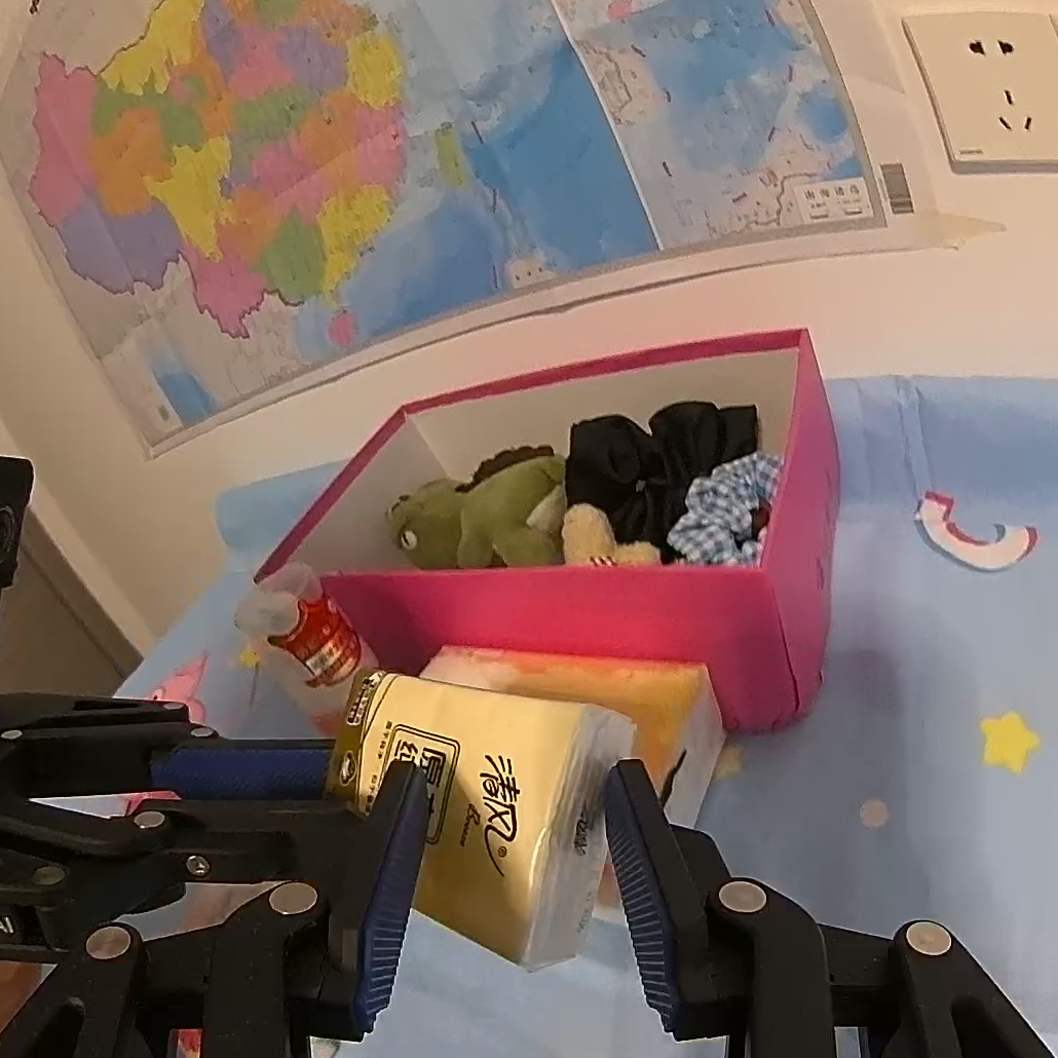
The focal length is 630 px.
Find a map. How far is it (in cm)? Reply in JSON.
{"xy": [288, 133], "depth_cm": 34.6}
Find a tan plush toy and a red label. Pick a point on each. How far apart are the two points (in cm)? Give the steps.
Tan plush toy: at (591, 545), depth ≈ 28.2 cm
Red label: at (322, 642), depth ≈ 26.1 cm
Gap across the image ≈ 12.4 cm
Depth gap = 28.2 - 26.1 = 2.1 cm
Total distance = √(gap across the image² + depth gap²) = √(12.4² + 2.1²) = 12.6 cm
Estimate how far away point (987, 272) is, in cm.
22.7
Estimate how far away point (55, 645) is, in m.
1.229
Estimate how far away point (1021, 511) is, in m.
0.260
